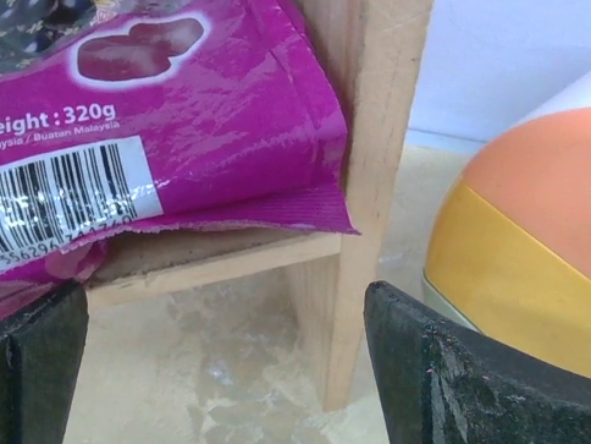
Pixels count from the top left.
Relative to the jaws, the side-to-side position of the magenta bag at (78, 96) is 3 centimetres to the left.
